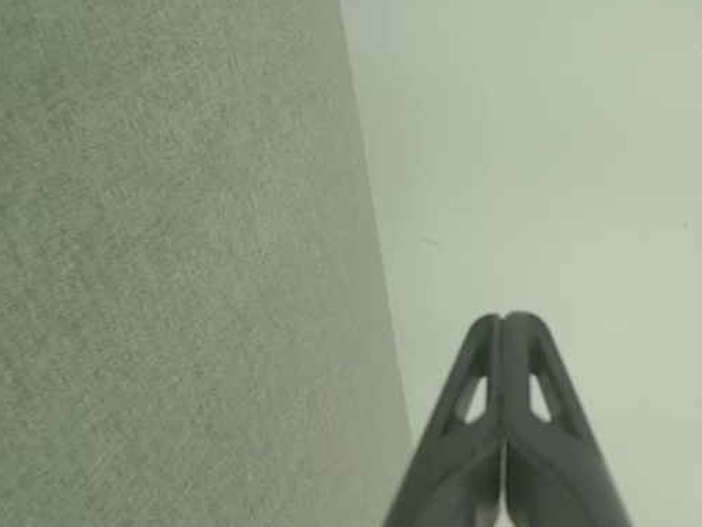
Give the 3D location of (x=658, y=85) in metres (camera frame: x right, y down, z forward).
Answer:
(0.218, -0.129, 0.455)

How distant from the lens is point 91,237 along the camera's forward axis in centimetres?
21.4

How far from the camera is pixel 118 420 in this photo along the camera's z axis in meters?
0.221

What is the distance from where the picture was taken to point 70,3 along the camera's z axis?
210 mm

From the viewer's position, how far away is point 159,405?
0.792 feet

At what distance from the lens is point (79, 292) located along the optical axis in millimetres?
209

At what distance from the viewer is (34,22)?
19.7cm

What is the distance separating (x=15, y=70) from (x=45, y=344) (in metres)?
0.071

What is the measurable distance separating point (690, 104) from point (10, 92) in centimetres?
42.3

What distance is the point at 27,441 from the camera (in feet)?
0.618

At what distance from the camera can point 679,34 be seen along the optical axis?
1.447 ft

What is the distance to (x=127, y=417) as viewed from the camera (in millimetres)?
225

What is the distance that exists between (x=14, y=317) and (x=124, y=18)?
10.0 centimetres

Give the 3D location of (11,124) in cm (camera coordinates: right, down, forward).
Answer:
(-8.3, -3.4, 19.0)

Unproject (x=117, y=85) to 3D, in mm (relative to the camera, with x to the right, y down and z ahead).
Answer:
(-69, -54, 227)
